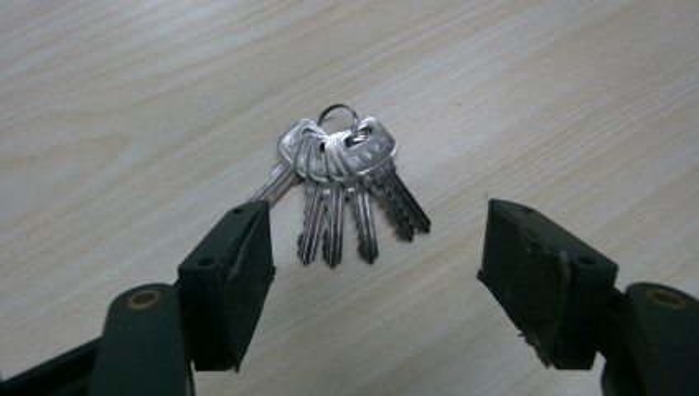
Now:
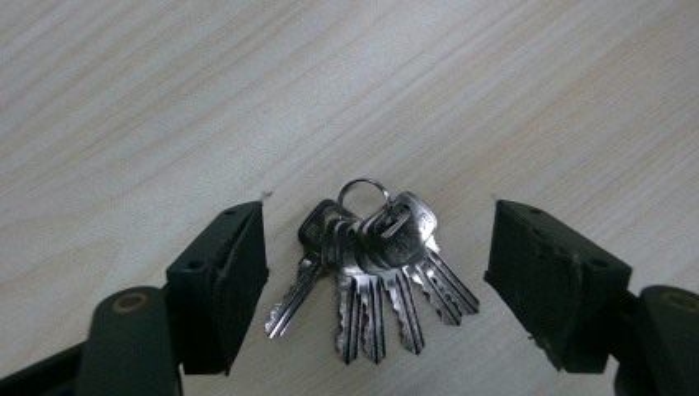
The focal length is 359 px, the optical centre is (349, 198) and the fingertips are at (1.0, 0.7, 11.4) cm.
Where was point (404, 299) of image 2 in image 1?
[362, 208]
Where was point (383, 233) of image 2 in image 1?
[349, 147]
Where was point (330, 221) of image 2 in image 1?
[306, 136]
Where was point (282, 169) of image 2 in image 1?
[272, 99]
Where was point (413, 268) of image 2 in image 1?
[372, 180]
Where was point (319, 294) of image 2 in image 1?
[290, 199]
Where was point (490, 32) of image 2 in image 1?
[462, 18]
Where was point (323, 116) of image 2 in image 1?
[313, 63]
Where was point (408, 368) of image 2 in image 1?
[360, 276]
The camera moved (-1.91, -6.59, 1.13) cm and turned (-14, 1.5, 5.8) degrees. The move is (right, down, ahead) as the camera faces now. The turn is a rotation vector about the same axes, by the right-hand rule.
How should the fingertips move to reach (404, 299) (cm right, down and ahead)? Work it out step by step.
Match in image 1: (362, 208)
Lens distortion: small
Corrected for the turn = (362, 208) rotated by (14, -1.5, -5.8) degrees = (349, 118)
Parallax in y = 118 - 299 = -181 px
Pixels from centre = 118 - 198 = -80 px
Depth = (focal length × move down - pixels from centre × move ahead) / parallax = (359 × (-6.59) - (-80) × 1.13) / (-181) = (-2365.81 - (-90.4)) / (-181) = -2275.41 / (-181) = 12.6 cm
Right of the camera = (x - centre x) × depth / focal length = (404 - 349) × 12.6 / 359 = 1.9 cm
Down from the camera = (y - centre y) × depth / focal length = (299 - 198) × 12.6 / 359 = 3.5 cm
From the fingertips = (right, down, depth) - fingertips = (1.9, 3.5, 12.6) - (1.0, 0.7, 11.4) = (0.9, 2.8, 1.2) cm
Between the fingers? no
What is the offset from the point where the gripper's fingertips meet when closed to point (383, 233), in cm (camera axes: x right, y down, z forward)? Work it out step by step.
Match in image 1: (349, 147)
Lens distortion: small
Corrected for the turn = (349, 147) rotated by (14, -1.5, -5.8) degrees = (329, 53)
Parallax in y = 53 - 233 = -180 px
Pixels from centre = 53 - 198 = -145 px
Depth = (focal length × move down - pixels from centre × move ahead) / parallax = (359 × (-6.59) - (-145) × 1.13) / (-180) = (-2365.81 - (-163.85)) / (-180) = -2201.96 / (-180) = 12.2 cm
Right of the camera = (x - centre x) × depth / focal length = (383 - 349) × 12.2 / 359 = 1.2 cm
Down from the camera = (y - centre y) × depth / focal length = (233 - 198) × 12.2 / 359 = 1.2 cm
From the fingertips = (right, down, depth) - fingertips = (1.2, 1.2, 12.2) - (1.0, 0.7, 11.4) = (0.2, 0.5, 0.8) cm
Between the fingers? maybe
